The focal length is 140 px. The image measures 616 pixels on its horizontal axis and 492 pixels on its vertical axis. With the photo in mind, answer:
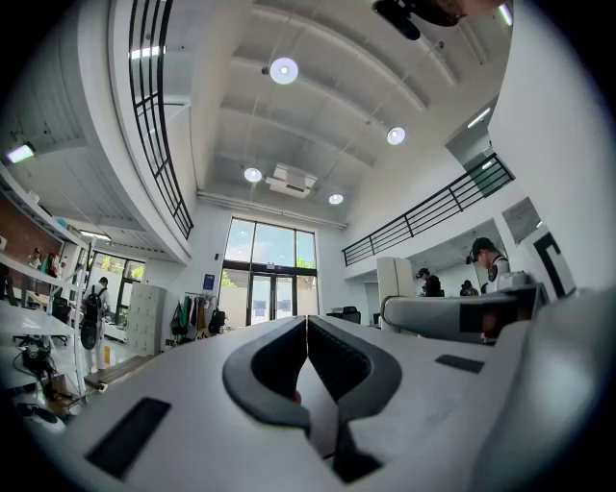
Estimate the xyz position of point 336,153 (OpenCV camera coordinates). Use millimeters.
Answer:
(1071, -3332, 4695)

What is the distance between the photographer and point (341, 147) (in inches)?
180.12

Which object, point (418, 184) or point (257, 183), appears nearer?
point (418, 184)

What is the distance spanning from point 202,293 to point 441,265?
29.248 ft

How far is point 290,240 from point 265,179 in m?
2.614

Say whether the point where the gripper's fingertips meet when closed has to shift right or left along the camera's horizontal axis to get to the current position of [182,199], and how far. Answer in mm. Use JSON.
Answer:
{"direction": "left", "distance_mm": 3212}

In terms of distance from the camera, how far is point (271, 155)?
4.580 meters

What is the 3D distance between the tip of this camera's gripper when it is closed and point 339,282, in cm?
618.2

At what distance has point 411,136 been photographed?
11.924 ft

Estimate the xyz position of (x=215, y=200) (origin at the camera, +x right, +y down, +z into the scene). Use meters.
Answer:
(-3.241, -1.585, 4.530)

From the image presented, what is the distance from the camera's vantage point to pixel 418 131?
337.2 centimetres

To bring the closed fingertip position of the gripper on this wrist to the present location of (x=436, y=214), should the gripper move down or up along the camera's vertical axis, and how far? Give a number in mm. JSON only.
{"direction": "up", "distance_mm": 899}

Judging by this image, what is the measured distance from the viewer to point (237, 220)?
5279 mm

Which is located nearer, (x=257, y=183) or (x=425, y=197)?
(x=425, y=197)

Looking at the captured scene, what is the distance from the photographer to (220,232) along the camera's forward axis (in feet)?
14.991

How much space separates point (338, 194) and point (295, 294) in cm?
411.8

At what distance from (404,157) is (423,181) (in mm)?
1219

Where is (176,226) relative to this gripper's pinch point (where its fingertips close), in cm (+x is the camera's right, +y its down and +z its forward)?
(-291.1, -47.2, 248.2)

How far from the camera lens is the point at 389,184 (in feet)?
15.175

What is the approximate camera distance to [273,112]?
345.7cm

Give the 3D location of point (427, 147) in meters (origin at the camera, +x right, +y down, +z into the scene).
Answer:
(3.741, -3.026, 3.201)

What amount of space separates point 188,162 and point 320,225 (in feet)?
18.094

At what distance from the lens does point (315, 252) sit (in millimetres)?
6219

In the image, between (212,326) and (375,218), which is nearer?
(212,326)

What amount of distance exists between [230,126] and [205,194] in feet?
7.931
